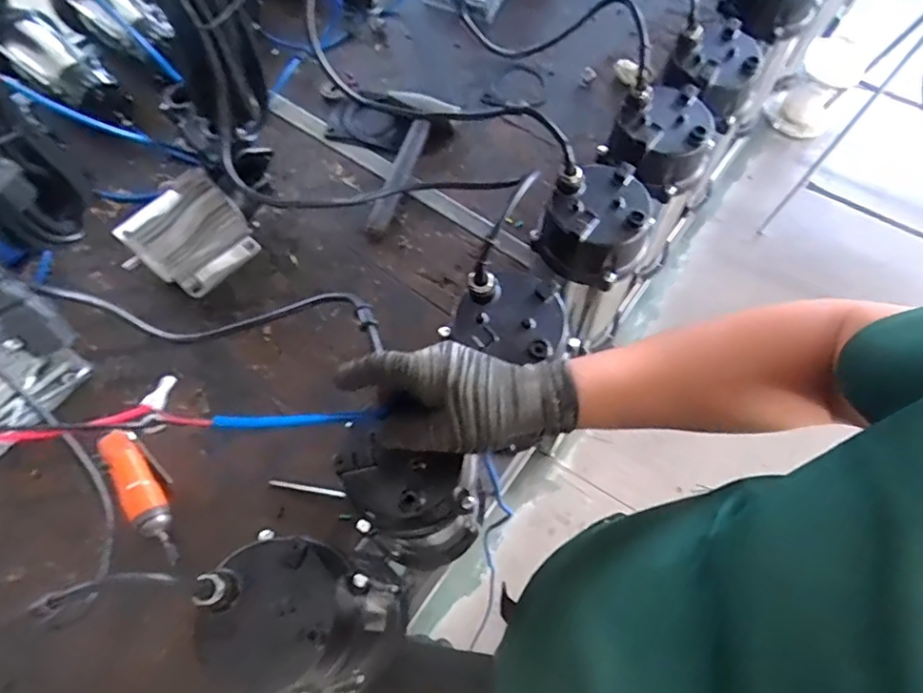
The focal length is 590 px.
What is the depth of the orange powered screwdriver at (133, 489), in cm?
71.3
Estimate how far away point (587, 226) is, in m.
0.614
